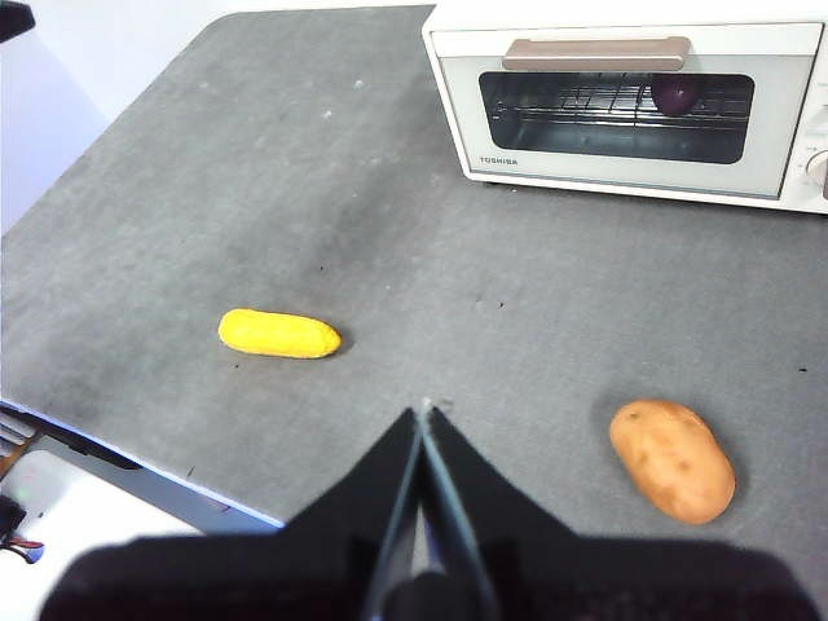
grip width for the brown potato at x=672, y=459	6.2 cm
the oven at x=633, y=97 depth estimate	48.0 cm
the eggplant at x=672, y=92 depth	46.2 cm
